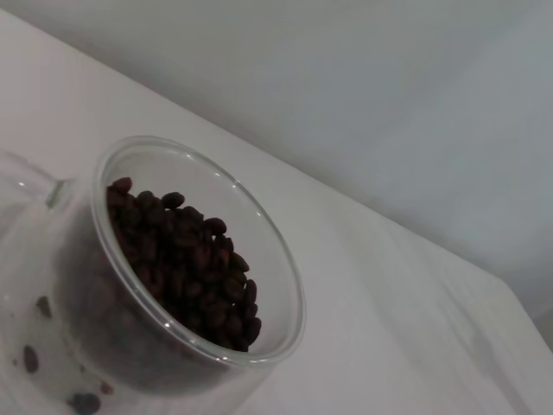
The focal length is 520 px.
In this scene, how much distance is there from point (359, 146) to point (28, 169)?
337 millimetres

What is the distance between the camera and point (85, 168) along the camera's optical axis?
27.7 centimetres

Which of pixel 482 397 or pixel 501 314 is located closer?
pixel 482 397

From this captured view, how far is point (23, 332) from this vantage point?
19.5 centimetres

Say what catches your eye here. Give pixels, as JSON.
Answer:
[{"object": "glass", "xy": [276, 285]}]

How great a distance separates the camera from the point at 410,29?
0.417 metres

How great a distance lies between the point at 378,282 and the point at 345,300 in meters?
0.084

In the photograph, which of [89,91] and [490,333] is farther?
[490,333]

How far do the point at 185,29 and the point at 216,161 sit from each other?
0.304 feet

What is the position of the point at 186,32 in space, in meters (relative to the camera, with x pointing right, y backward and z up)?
(-0.058, -0.362, 0.121)

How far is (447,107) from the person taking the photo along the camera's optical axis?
50.8 centimetres

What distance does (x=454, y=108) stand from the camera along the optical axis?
0.511m

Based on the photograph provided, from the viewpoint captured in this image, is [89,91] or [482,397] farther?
[482,397]

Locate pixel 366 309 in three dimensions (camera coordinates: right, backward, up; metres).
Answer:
(0.077, -0.425, -0.080)

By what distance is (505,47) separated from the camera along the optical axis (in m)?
0.466

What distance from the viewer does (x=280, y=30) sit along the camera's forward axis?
0.382 metres

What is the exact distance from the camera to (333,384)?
1.064 ft

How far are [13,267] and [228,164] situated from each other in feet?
0.691
